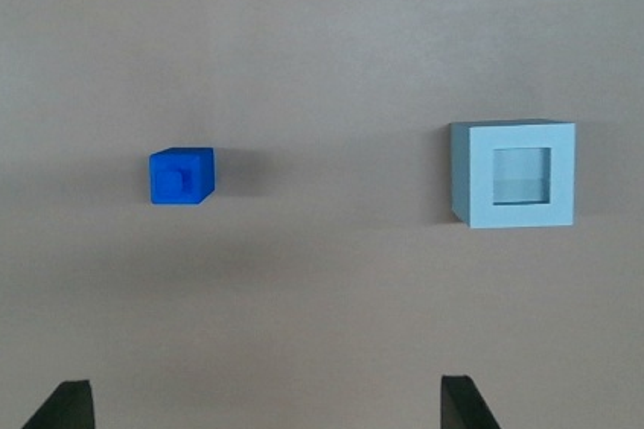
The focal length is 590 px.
cube position in the image ... (513, 175)
block (x, y) ... (181, 175)
